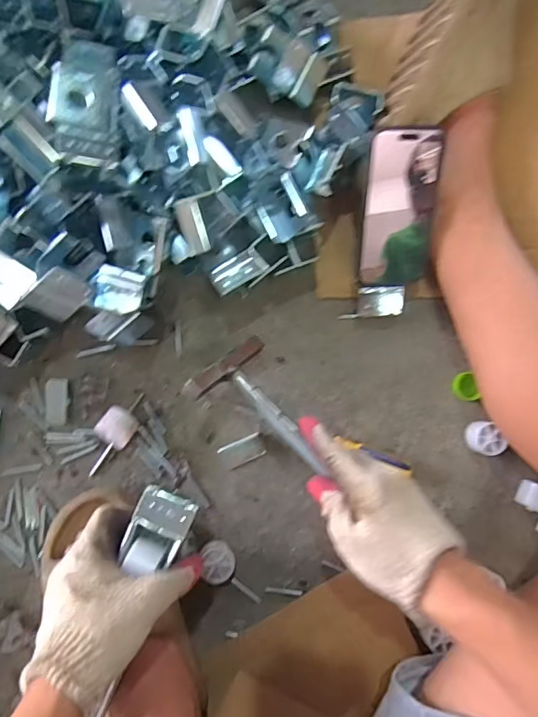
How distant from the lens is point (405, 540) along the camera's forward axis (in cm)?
37.5

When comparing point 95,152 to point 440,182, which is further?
point 440,182

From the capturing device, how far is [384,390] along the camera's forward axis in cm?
54.4

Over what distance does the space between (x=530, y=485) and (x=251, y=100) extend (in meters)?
0.51

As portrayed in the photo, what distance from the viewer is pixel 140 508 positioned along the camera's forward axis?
399 millimetres

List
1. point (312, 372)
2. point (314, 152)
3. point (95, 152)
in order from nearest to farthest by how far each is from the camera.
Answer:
point (95, 152) → point (314, 152) → point (312, 372)

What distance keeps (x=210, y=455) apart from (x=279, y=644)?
206 mm

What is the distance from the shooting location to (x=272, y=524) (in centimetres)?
52.8

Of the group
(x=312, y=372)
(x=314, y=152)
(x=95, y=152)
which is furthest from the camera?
(x=312, y=372)

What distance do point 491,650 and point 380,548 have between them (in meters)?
0.10

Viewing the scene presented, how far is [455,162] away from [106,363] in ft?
1.31

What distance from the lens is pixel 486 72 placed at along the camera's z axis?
1.469 ft

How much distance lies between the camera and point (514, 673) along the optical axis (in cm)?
33.9

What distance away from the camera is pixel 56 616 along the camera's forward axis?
35.9 cm

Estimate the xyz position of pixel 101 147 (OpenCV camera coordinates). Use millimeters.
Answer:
(-130, -164, 391)

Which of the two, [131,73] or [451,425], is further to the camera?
[451,425]

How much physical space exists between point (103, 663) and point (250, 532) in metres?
0.21

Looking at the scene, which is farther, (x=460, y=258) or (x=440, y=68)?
(x=460, y=258)

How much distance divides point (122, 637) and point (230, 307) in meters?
0.31

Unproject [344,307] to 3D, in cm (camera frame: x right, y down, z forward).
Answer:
(8.1, -5.4, 54.0)

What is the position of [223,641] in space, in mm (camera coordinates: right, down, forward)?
(-46, 290, 515)

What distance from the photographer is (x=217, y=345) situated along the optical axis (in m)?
0.53

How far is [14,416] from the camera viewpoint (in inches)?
20.07
